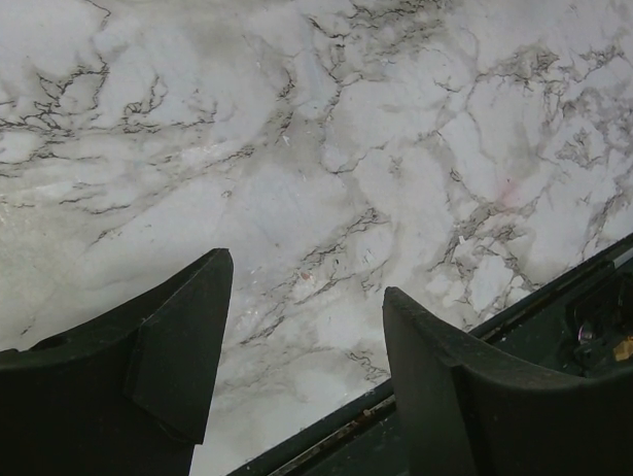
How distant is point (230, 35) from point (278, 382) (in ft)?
0.670

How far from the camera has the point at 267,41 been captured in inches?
9.59

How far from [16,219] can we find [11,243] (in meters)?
0.011

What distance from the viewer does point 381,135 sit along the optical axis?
28.5 cm

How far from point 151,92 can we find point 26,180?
2.88 inches

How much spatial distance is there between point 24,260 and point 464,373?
0.630 feet

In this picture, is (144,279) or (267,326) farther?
(267,326)

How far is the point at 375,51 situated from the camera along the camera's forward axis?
0.936ft

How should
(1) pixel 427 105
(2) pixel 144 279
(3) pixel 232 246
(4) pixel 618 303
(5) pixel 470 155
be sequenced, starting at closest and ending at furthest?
(2) pixel 144 279
(3) pixel 232 246
(1) pixel 427 105
(5) pixel 470 155
(4) pixel 618 303

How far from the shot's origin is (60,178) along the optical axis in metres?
0.188

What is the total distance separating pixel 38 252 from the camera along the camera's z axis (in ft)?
0.598

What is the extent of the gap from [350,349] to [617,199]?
0.389 m

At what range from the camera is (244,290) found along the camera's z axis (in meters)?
0.231

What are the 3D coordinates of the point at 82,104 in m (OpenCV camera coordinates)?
(-0.112, -0.064, 0.194)

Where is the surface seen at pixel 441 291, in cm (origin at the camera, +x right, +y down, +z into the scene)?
(9.6, 4.1, 30.9)

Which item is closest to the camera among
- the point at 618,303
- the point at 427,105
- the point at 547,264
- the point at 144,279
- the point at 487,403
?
the point at 487,403

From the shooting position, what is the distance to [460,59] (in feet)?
1.082

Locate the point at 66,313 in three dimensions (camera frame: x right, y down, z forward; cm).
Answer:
(-11.7, 3.5, 18.7)

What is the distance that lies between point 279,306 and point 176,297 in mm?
133

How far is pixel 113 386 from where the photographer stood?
0.231 ft

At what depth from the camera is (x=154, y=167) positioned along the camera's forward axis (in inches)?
8.23

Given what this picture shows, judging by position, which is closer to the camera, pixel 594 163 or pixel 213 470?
pixel 213 470

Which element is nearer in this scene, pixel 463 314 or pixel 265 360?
pixel 265 360
